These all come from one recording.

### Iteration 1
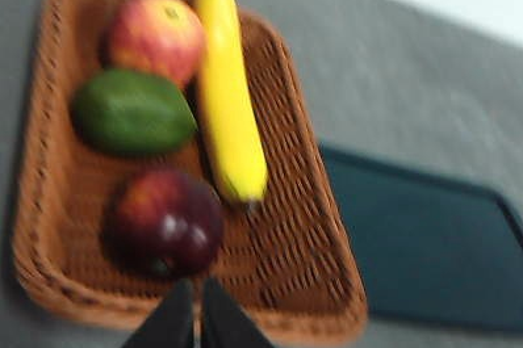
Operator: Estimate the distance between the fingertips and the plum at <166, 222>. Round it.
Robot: about 19 centimetres
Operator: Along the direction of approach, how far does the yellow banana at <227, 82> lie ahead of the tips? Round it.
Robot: about 32 centimetres
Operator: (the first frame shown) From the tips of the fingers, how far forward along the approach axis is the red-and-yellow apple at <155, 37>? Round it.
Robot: about 30 centimetres

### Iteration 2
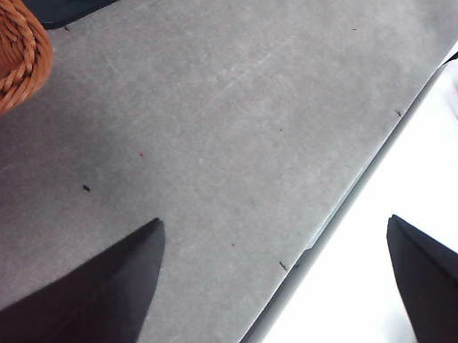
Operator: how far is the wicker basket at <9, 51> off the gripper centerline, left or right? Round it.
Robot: 16 centimetres to the left
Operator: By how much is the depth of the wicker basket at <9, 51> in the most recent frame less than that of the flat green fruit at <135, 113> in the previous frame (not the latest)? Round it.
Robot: 13 centimetres
